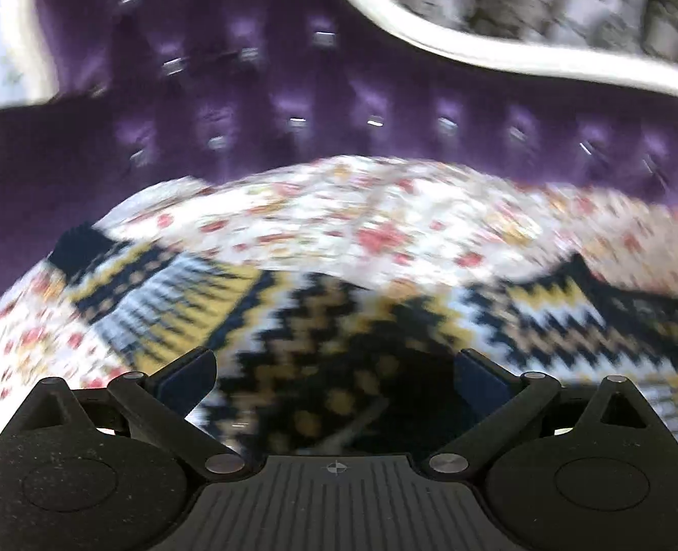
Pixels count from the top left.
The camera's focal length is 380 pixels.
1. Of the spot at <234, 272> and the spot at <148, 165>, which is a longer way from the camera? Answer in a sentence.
I think the spot at <148, 165>.
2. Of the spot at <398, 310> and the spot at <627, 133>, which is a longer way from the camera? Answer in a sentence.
I think the spot at <627, 133>.
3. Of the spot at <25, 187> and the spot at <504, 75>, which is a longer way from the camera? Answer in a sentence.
I think the spot at <504, 75>.
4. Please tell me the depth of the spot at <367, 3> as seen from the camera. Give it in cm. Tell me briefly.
Maybe 38.1 cm.
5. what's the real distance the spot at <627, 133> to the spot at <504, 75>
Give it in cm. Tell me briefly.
Close to 17.1 cm.
